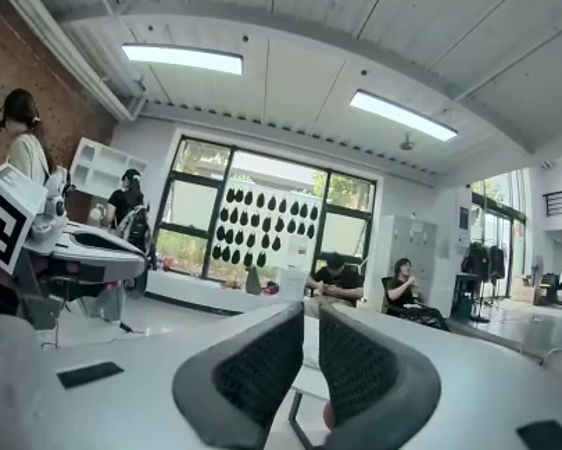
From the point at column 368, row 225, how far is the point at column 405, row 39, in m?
3.005 meters
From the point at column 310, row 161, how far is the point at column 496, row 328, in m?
4.233 meters
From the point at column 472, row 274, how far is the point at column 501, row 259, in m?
1.097 meters
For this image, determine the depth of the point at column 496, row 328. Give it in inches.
84.2 inches
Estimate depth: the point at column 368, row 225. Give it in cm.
362.2 centimeters
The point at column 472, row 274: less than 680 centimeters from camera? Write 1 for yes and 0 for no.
1
